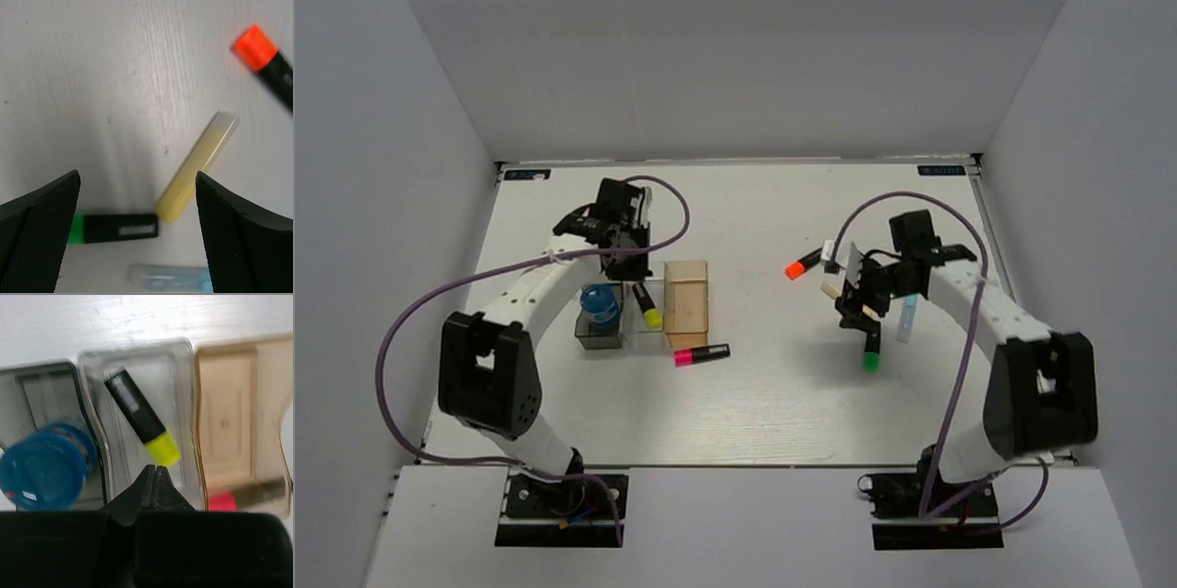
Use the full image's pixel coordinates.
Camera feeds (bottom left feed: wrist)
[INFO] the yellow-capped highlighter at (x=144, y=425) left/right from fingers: left 15 mm
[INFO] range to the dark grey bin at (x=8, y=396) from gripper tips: 176 mm
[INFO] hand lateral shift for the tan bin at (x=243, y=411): right 88 mm
